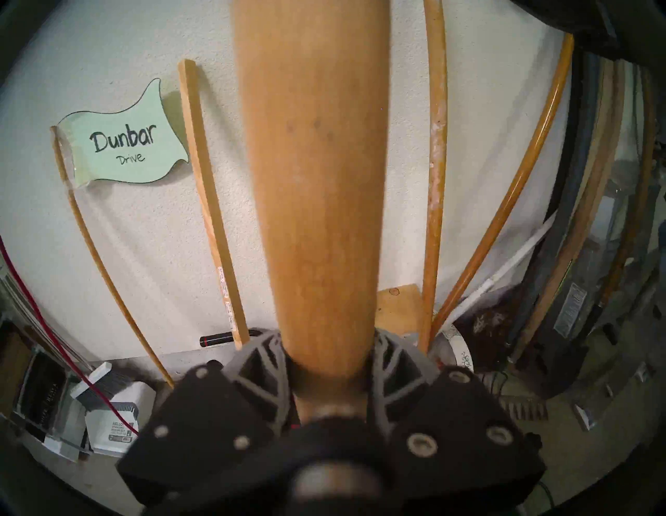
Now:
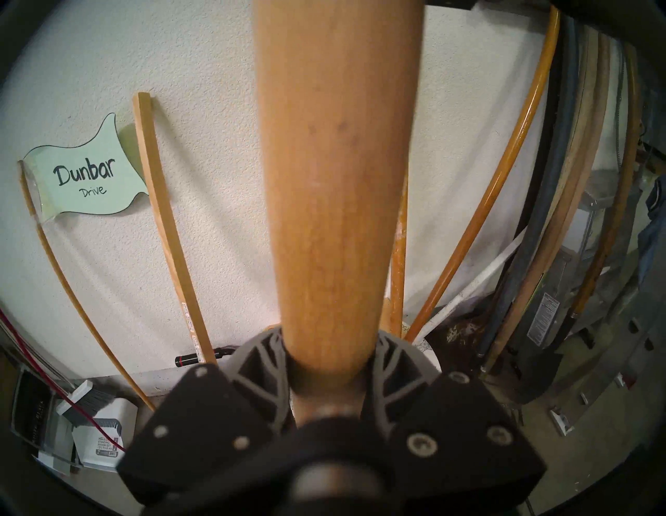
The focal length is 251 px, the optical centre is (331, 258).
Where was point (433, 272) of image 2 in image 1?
[461, 258]
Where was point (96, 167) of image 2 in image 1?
[136, 133]
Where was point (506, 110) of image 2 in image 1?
[534, 94]
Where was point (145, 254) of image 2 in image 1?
[178, 226]
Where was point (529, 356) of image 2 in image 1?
[555, 351]
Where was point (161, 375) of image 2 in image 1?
[182, 358]
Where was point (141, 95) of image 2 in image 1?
[187, 62]
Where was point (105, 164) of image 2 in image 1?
[146, 130]
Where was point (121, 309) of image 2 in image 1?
[149, 284]
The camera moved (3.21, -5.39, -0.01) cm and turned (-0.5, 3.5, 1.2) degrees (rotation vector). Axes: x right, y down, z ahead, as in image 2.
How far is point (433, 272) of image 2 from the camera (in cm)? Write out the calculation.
Same point in image 1: (461, 258)
Lens distortion: small
Without the rotation = (461, 258) rotated by (0.5, -3.5, -1.2) degrees = (442, 253)
Parallax in y = 253 − 272 = -19 px
Pixels from centre = 253 − 258 = -5 px
Depth = (focal length × move down − pixels from centre × move ahead) ÷ parallax = (251 × (-5.39) − (-5) × (-0.01)) ÷ (-19) = (-1352.89 − 0.05) ÷ (-19) = -1352.94 ÷ (-19) = 71.2 cm
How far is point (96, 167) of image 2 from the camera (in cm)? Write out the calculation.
Same point in image 1: (136, 133)
Lens distortion: too large to triangulate
Depth ≈ 32.8 cm
